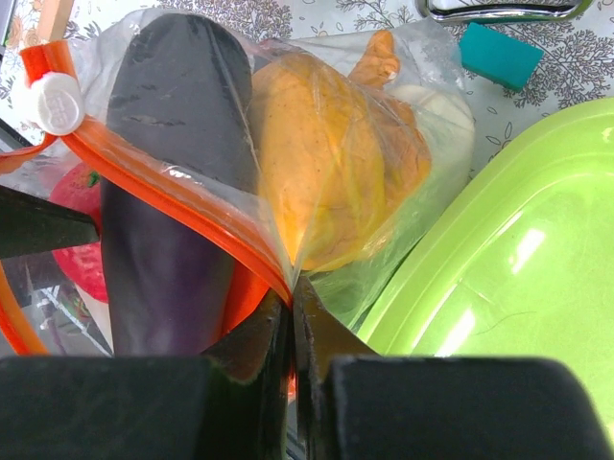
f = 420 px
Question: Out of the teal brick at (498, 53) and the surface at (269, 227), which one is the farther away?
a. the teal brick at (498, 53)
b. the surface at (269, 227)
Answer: a.

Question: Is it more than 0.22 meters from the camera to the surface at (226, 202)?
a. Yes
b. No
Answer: b.

